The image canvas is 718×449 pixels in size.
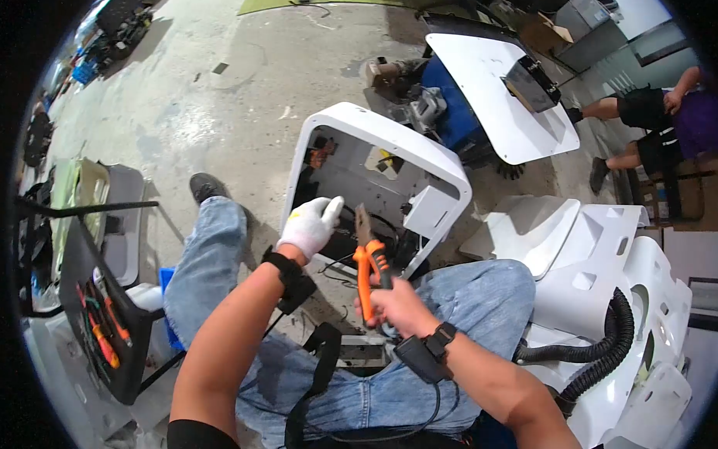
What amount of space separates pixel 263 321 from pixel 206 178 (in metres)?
0.589

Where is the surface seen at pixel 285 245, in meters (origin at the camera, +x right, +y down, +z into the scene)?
(-0.107, 0.030, 0.334)

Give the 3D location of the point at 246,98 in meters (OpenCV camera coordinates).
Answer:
(-0.432, -0.478, 0.743)

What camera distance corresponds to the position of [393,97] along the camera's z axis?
622 mm

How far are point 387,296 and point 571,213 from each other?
634 millimetres

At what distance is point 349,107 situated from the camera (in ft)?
1.627

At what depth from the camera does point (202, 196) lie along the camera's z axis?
625 millimetres

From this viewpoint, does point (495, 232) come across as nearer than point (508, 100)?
No

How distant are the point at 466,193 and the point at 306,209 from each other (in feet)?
0.982

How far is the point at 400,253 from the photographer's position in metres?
0.675

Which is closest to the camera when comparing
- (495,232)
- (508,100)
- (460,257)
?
(508,100)

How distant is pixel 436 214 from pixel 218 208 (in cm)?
55.7

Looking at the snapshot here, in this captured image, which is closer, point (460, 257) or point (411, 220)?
point (411, 220)

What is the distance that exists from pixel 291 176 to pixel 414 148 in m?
0.259

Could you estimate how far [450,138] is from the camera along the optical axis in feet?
1.899

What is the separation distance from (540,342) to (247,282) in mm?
664

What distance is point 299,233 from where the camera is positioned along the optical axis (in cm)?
33.8

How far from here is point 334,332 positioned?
441 mm

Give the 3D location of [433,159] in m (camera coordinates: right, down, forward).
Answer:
(0.138, -0.125, 0.426)

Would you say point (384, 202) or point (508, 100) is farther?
point (384, 202)

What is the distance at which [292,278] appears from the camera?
0.318 m

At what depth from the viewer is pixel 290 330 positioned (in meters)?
0.714

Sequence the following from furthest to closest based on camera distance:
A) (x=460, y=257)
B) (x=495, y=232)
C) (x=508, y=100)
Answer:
(x=460, y=257) → (x=495, y=232) → (x=508, y=100)
